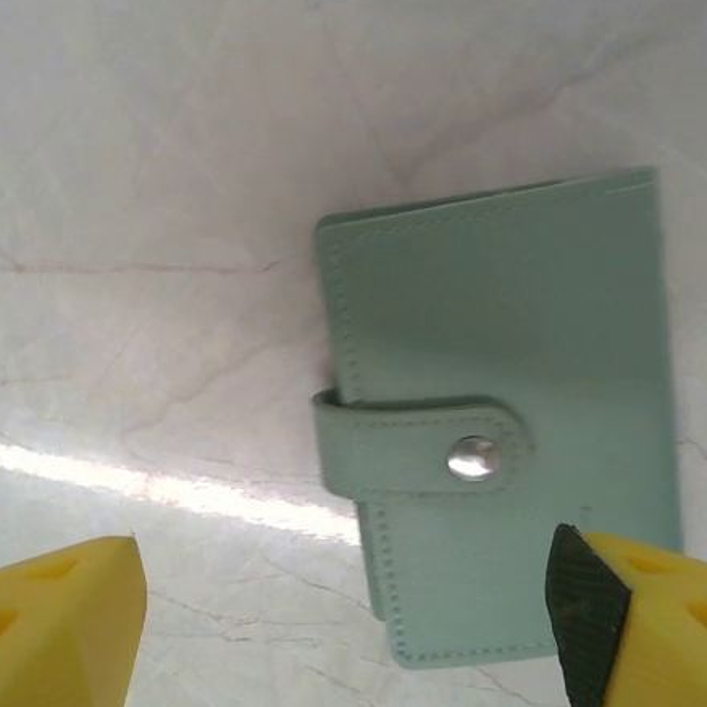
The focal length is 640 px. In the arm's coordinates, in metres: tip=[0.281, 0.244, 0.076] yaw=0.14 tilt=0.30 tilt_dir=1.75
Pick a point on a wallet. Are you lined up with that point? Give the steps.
Wallet: pixel (502, 423)
Spot straight below the gripper: (350, 450)
Offset right in the image ≈ 0.033 m
Offset up in the image ≈ 0.007 m
Image right, in the arm's axes = (cos(yaw), sin(yaw)) = (cos(0.14), sin(0.14)) = (0.990, 0.140)
Image up, in the arm's axes = (-sin(yaw), cos(yaw)) = (-0.140, 0.990)
Move = offset right · image right + offset up · image up = 0.033 · (0.990, 0.140) + 0.007 · (-0.140, 0.990) = (0.032, 0.012) m
Goal = tip + move = (0.281, 0.244) + (0.032, 0.012) = (0.313, 0.256) m
Length of the move = √(0.032² + 0.012²) = 0.034 m
Lined up (within 0.02 m)? 0.034 ≥ 0.02, so no
